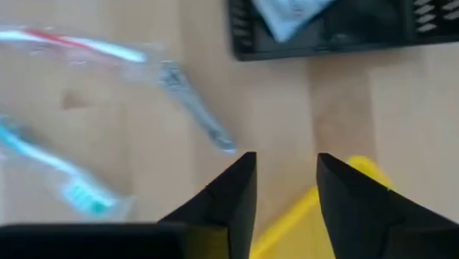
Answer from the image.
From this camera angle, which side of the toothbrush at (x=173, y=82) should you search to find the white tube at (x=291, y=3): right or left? Right.
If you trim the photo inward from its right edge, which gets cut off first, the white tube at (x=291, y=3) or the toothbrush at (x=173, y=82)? The white tube.
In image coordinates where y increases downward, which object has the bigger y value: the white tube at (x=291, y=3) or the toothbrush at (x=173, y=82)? The toothbrush.
